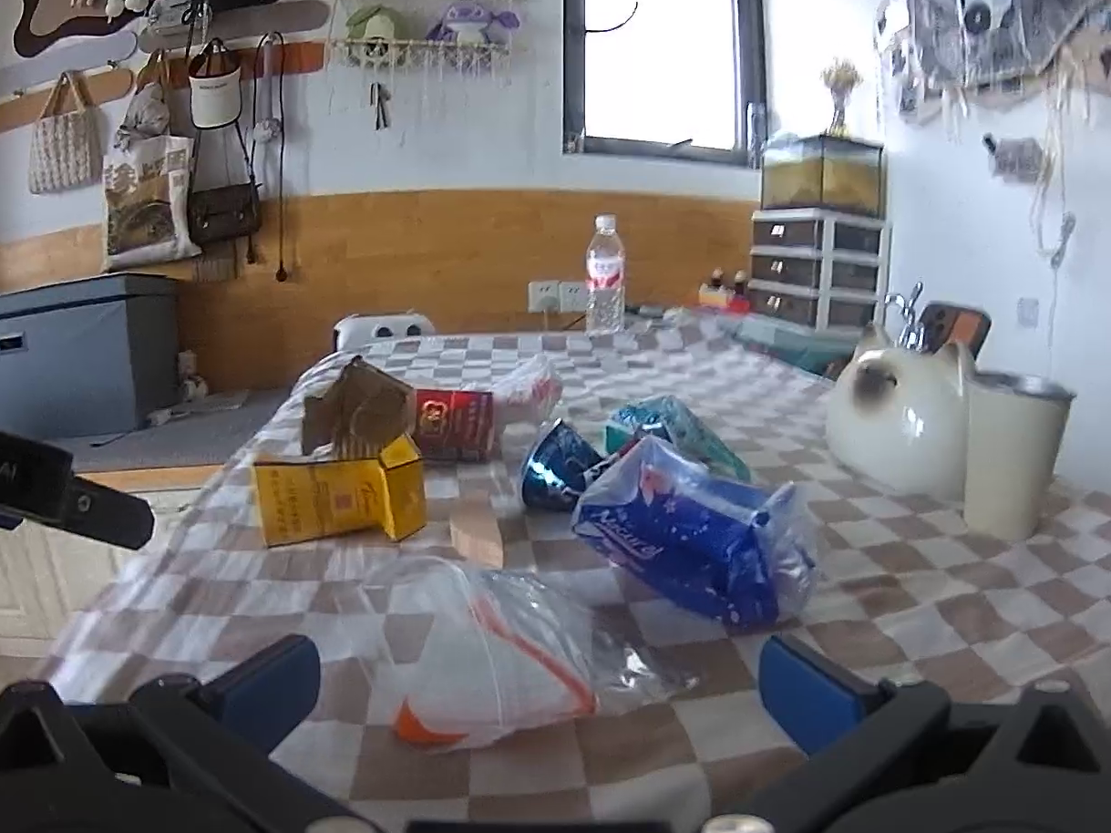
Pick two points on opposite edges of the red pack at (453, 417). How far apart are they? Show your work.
Real span ≈ 5.7 cm
Edges: (452, 459), (455, 390)
Apparent span = √((455 - 452)² + (459 - 390)²) = 69 px
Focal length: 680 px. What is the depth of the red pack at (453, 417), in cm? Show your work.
Depth = focal length · real span / apparent span = 680 · 5.7 / 69 = 56.2 cm
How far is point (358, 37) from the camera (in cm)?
149.7
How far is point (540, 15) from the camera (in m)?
1.633
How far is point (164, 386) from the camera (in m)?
1.582
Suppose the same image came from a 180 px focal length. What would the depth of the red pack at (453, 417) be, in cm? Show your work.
Depth = focal length · real span / apparent span = 180 · 5.7 / 69 = 14.9 cm
